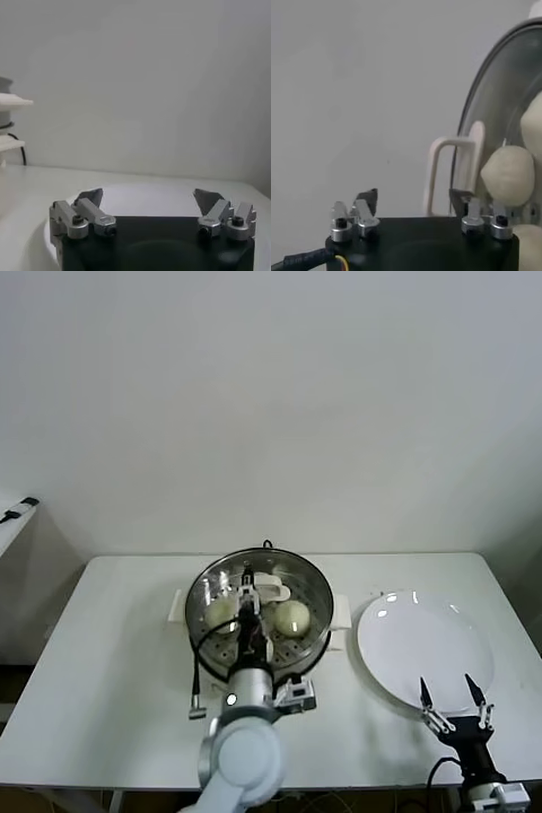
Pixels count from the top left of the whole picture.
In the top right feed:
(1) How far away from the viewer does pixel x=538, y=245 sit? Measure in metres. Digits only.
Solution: 0.227
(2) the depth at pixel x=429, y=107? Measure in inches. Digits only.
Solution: 21.8
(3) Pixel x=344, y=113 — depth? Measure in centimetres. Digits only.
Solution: 54.0
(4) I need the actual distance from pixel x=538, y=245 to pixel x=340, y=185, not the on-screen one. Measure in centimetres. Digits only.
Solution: 43.6
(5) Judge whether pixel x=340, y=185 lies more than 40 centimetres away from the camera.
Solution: Yep
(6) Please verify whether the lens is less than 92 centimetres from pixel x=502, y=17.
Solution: Yep
